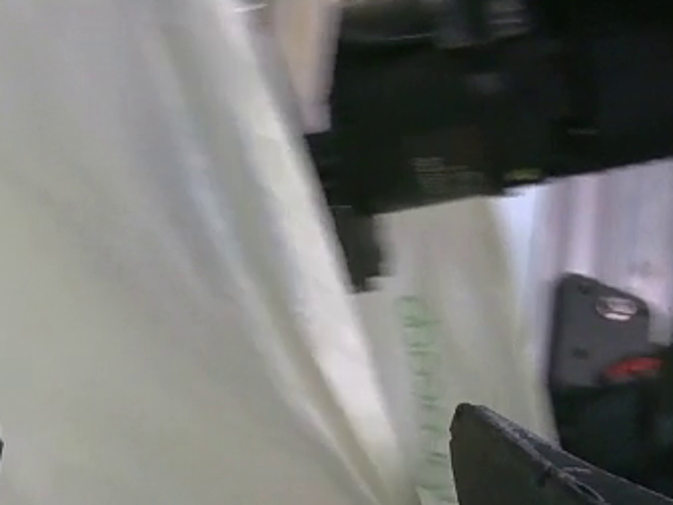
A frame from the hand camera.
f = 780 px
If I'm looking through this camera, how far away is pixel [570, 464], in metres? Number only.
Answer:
0.116
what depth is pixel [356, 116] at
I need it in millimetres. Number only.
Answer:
193
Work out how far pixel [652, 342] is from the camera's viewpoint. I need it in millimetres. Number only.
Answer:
489
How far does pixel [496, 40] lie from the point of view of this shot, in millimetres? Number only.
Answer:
186
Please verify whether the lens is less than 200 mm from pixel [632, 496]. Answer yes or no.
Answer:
Yes
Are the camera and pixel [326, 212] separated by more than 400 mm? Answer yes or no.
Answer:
No
